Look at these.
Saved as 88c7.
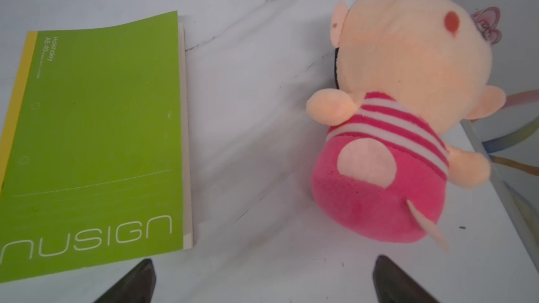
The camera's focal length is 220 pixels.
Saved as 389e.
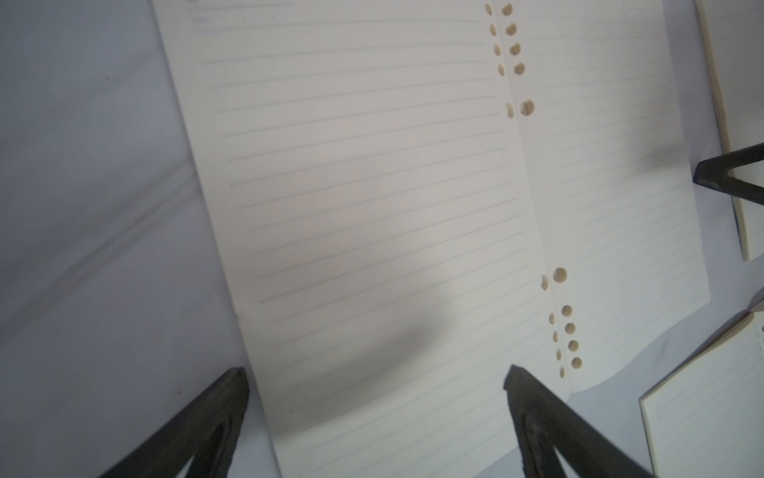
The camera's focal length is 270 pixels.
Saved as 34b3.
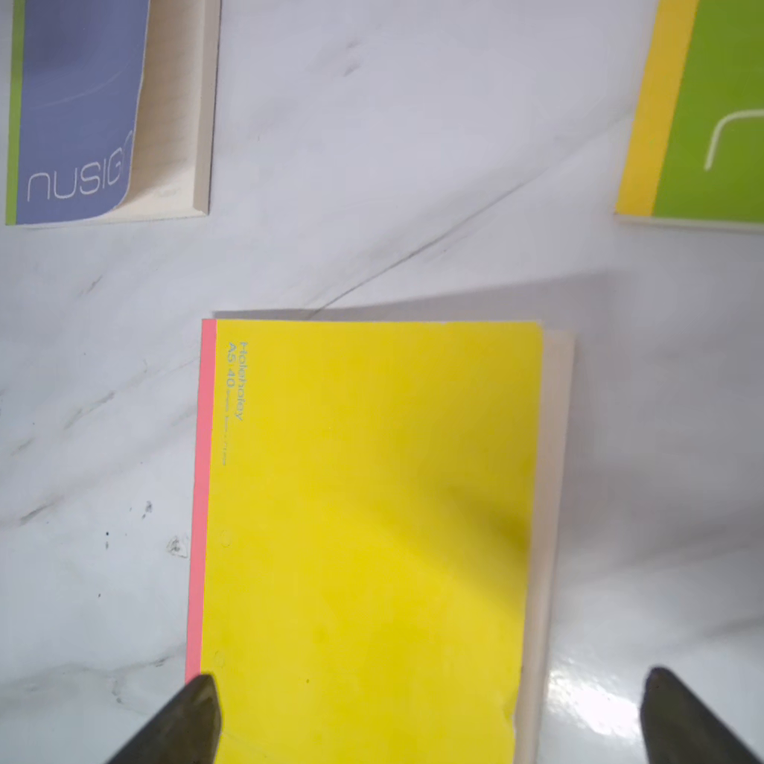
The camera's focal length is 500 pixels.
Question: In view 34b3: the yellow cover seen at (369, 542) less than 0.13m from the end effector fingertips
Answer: yes

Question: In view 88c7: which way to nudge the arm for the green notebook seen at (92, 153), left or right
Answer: Looks like left.

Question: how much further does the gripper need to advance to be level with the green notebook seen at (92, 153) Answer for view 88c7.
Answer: Around 0.099m forward.

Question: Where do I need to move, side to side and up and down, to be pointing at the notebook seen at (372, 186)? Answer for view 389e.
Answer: Shift it 0.003m to the left and 0.054m up.

